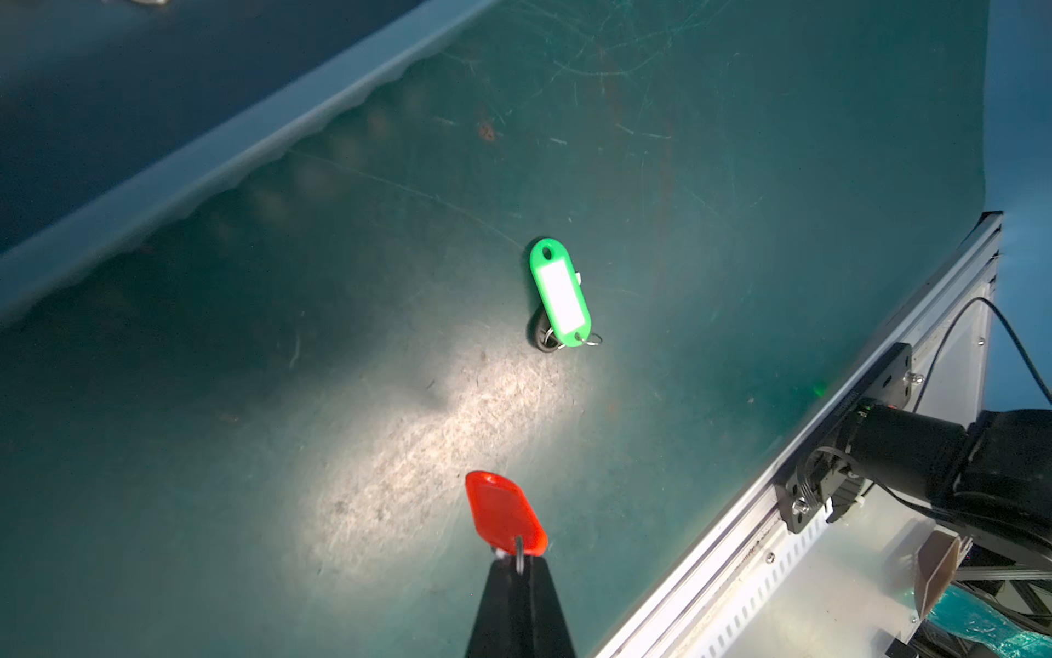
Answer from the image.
### How wide should I open the fingers to get around the green-tagged key? In mm, please. Roughly is fine. Return JSON.
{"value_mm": 19}

### Measure longest side of the green-tagged key. In mm, please. Roughly is fine. Return JSON.
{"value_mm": 51}

### Can you tell how far the green-tagged key is from the camera? In mm, please. Roughly is fine. Return JSON.
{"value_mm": 171}

